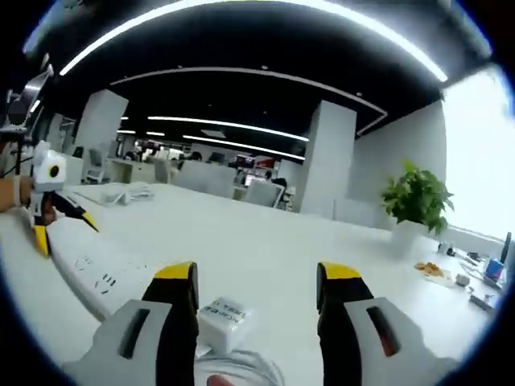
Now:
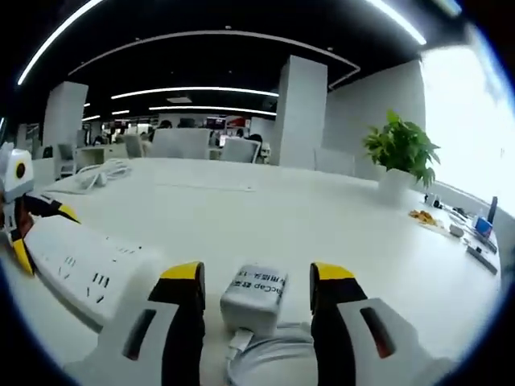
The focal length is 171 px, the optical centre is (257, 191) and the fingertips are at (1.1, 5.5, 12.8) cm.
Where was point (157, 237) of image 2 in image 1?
[166, 258]
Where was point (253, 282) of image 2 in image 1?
[220, 310]
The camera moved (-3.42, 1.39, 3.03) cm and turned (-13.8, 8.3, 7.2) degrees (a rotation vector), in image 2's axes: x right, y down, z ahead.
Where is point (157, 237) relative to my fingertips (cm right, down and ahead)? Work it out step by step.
In image 1: (166, 258)
Lens distortion: too large to triangulate
Depth ≈ 19.0 cm
Right of the camera ≈ -13.1 cm
Down from the camera ≈ 6.0 cm
Offset = (right, down, depth) - fingertips = (-13.1, 6.0, 19.0) - (1.1, 5.5, 12.8) = (-14.2, 0.5, 6.2) cm
Would closing now pinch that exact spot? no
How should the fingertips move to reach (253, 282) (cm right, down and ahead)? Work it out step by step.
In image 1: (220, 310)
Lens distortion: too large to triangulate
Depth ≈ 9.8 cm
Right of the camera ≈ -0.2 cm
Down from the camera ≈ 5.7 cm
Offset = (right, down, depth) - fingertips = (-0.2, 5.7, 9.8) - (1.1, 5.5, 12.8) = (-1.3, 0.2, -3.0) cm
Would closing now pinch that exact spot? maybe
